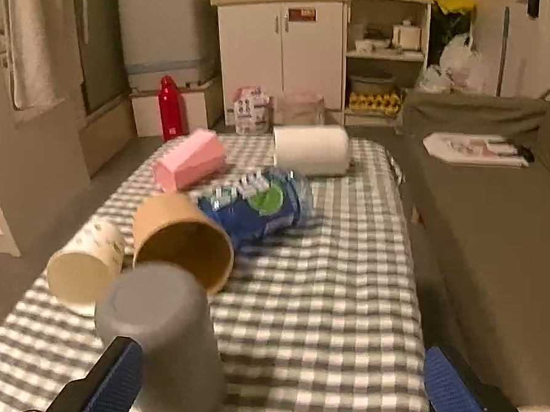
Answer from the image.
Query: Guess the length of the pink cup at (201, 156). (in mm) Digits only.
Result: 105
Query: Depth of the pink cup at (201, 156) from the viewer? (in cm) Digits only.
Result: 50
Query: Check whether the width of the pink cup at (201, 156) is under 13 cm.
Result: Yep
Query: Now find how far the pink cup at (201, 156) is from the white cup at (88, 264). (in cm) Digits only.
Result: 25
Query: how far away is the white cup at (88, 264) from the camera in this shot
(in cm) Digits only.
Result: 29
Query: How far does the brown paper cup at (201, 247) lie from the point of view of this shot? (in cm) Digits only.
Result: 35
